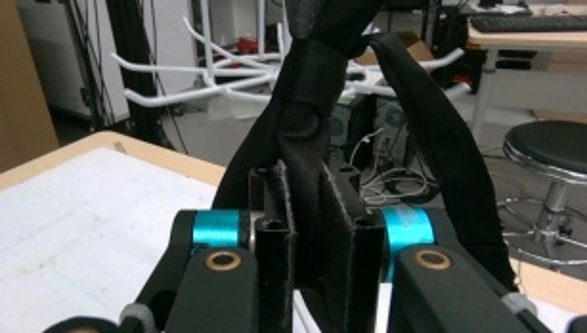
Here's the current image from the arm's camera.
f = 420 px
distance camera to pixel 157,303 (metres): 0.07
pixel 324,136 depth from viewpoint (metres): 0.11
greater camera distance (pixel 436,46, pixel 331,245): pixel 436,46
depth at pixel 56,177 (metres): 0.56
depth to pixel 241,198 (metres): 0.12
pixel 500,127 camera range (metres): 2.07
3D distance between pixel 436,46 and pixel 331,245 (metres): 2.73
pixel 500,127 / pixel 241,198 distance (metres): 2.19
